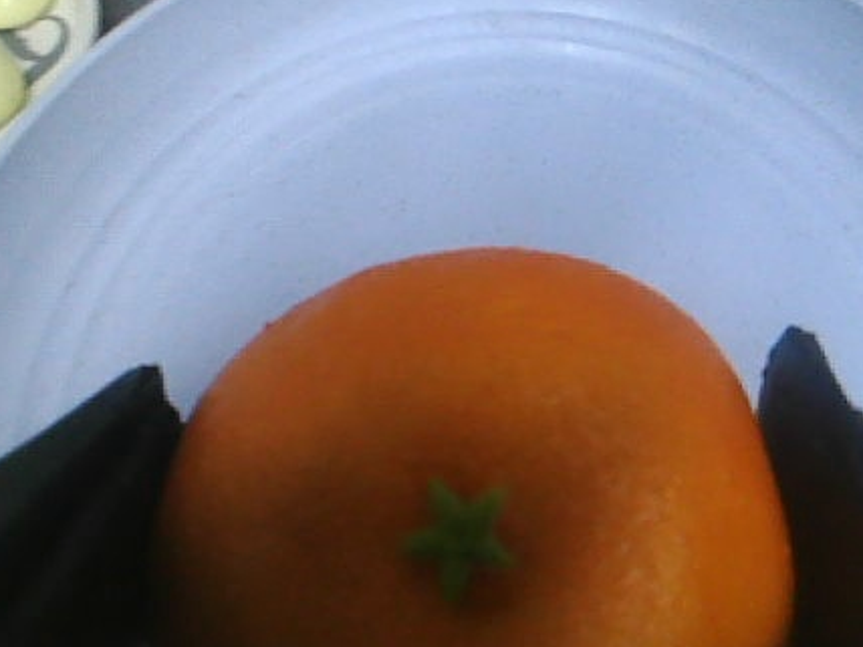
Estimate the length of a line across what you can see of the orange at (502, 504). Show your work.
Real span ≈ 6.0 cm
Endpoints: (164, 504), (779, 504)
Span in pixels = 779 - 164 = 615 px
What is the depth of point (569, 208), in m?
0.22
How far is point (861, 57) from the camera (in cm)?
21.4
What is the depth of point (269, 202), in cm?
21.1
